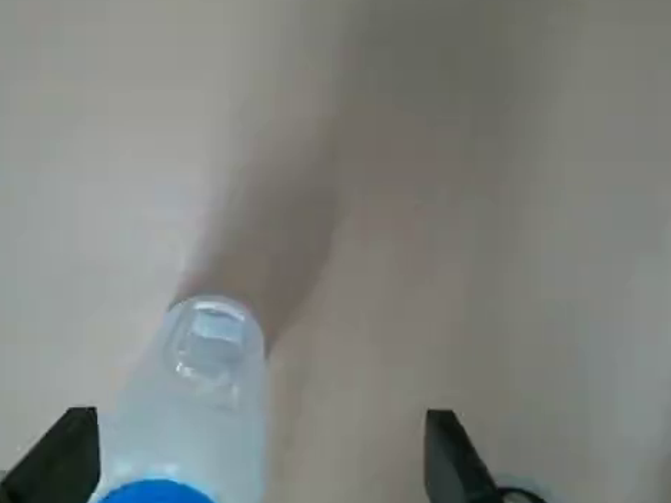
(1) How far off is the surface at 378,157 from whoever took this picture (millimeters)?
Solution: 436 mm
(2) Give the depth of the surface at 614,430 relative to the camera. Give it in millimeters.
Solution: 508 mm
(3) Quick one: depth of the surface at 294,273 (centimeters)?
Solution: 44.5 cm
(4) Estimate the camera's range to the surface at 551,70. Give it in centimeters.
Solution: 44.1 cm
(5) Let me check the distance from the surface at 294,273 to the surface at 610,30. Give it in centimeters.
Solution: 31.1 cm
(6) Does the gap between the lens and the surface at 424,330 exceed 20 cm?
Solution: yes
